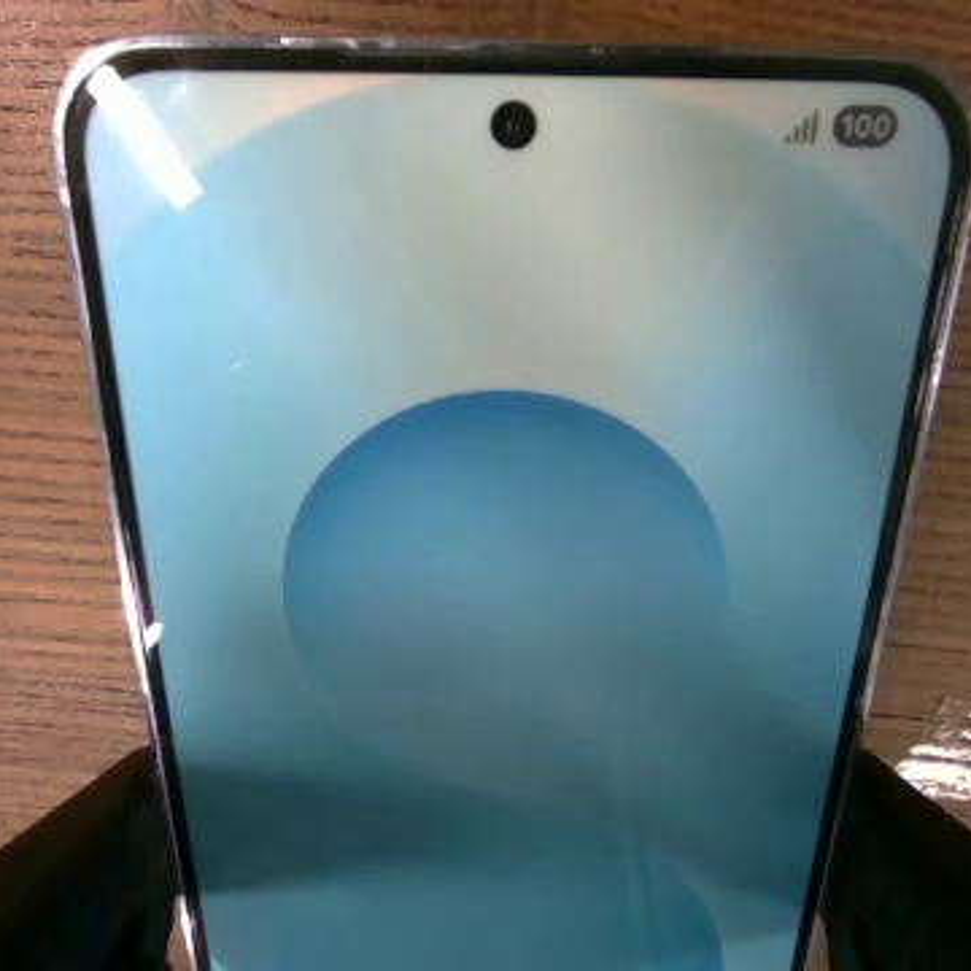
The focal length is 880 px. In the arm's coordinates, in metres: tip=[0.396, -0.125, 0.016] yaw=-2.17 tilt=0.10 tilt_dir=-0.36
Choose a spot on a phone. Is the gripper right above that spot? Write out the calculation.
Phone: pixel (519, 292)
Spot straight below the gripper: (502, 797)
Gap right in the picture ~ 0.002 m
Gap up in the picture ~ 0.054 m
Picture right, in the arm's axes = (cos(yaw), sin(yaw)) = (cos(-2.17), sin(-2.17)) = (-0.564, -0.826)
Picture up, in the arm's axes = (-sin(yaw), cos(yaw)) = (0.826, -0.564)
Move = gap right * picture right + gap up * picture up = 0.002 * (-0.564, -0.826) + 0.054 * (0.826, -0.564) = (0.043, -0.032) m
Goal = tip + move = (0.396, -0.125) + (0.043, -0.032) = (0.439, -0.157) m
Length of the move = sqrt(0.043**2 + (-0.032)**2) = 0.054 m
Lined up (within 0.02 m)? 0.054 >= 0.02, so no
